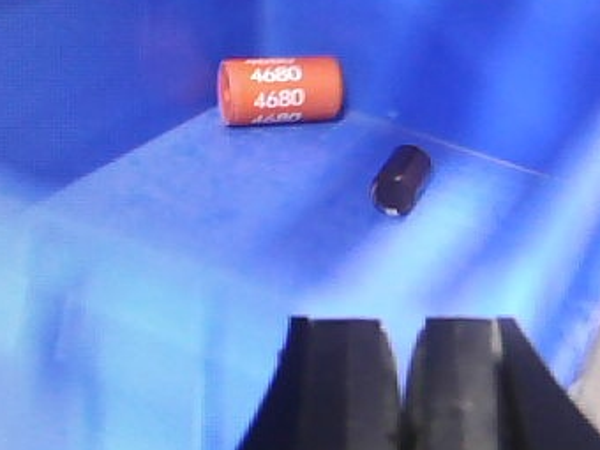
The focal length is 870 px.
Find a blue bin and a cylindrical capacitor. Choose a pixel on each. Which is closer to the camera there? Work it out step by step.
Blue bin: pixel (50, 13), depth ≈ 45.4 cm
Cylindrical capacitor: pixel (403, 182), depth ≈ 53.2 cm
Comparison: 45.4 < 53.2
Closer: blue bin
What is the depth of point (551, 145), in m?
0.582
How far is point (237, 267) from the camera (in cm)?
47.4
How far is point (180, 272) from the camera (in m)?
0.200
